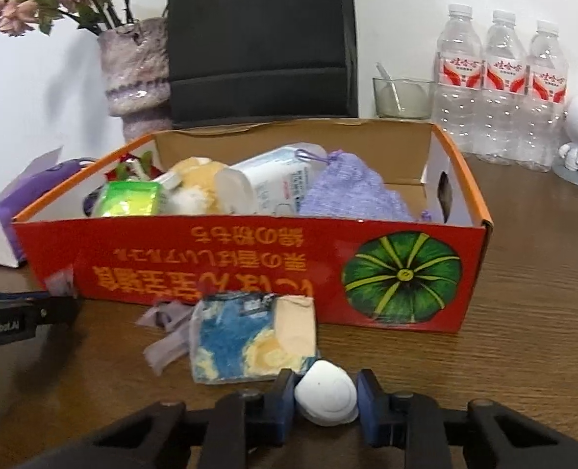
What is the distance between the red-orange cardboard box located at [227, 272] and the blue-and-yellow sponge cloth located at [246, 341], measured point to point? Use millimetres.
Roughly 39 millimeters.
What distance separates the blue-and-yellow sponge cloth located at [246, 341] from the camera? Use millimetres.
Around 175 millimeters.
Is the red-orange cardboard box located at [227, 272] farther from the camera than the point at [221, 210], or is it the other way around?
I think the point at [221, 210].
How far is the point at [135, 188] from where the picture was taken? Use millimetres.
Depth: 234 millimeters.
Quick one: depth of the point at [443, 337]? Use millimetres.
About 181 millimeters.
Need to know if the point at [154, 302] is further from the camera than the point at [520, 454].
yes
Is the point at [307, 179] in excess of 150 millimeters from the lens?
yes
